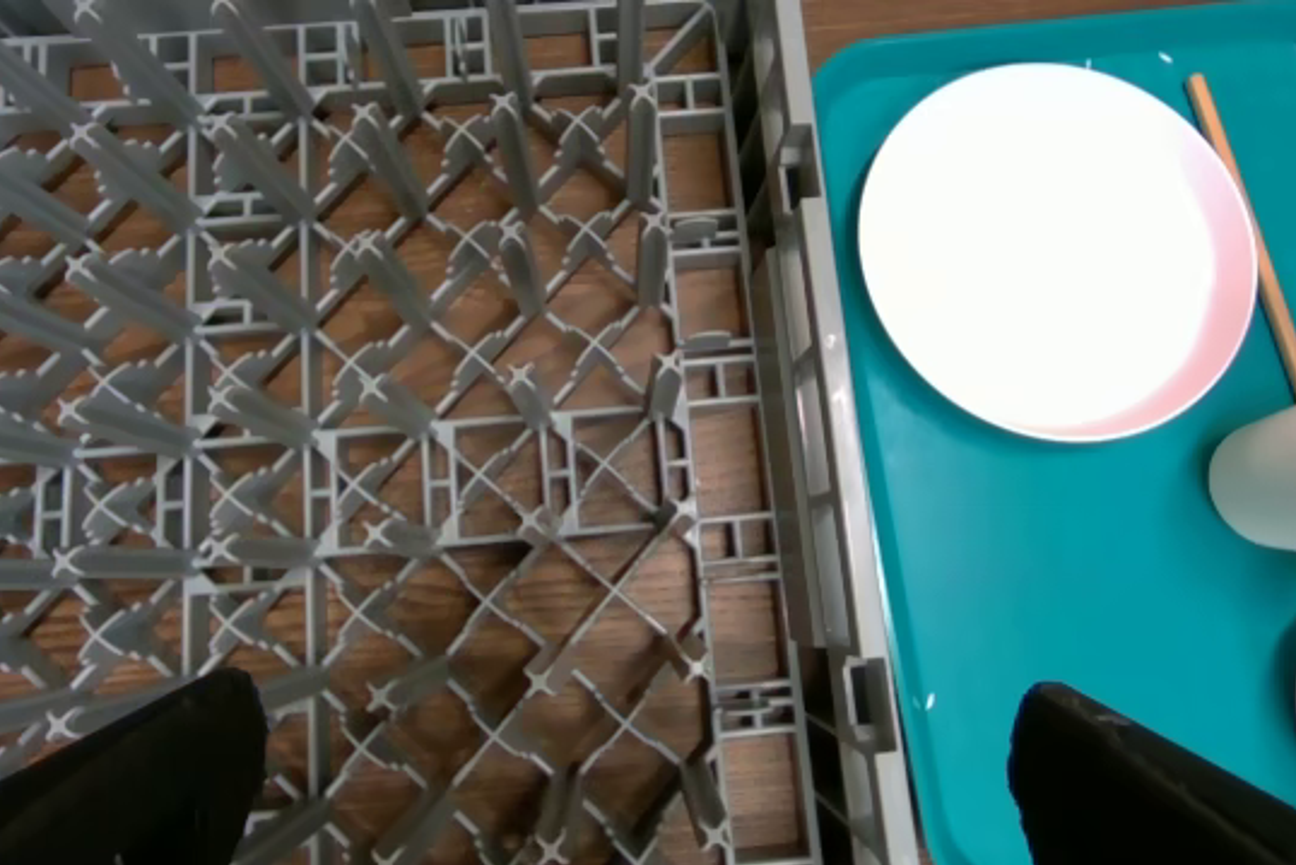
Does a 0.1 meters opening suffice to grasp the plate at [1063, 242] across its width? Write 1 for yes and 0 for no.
0
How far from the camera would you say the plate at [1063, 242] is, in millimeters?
379 millimeters or so.
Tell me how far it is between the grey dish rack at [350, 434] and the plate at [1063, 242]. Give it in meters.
I'd say 0.349 meters.
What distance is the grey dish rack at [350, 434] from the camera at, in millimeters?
About 345 millimeters.
